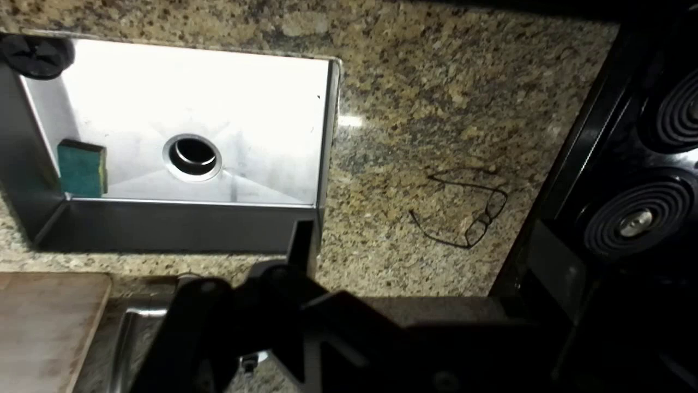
hey which is further back, pixel column 236, row 114 or pixel column 602, row 237 -> pixel column 602, row 237
Which lies at a shorter distance from the camera: pixel column 110, row 337 or pixel column 514, row 274? -> pixel column 110, row 337
Tell me how far into the scene pixel column 272, row 83 sits, measured from the camera. -> 669 mm
What distance separates pixel column 203, row 215 from the camera? -> 797 mm
What's the range from the camera to pixel column 372, row 239? -> 789 mm
How far do you reckon pixel column 236, row 114 is from pixel column 514, row 274? -> 694 mm
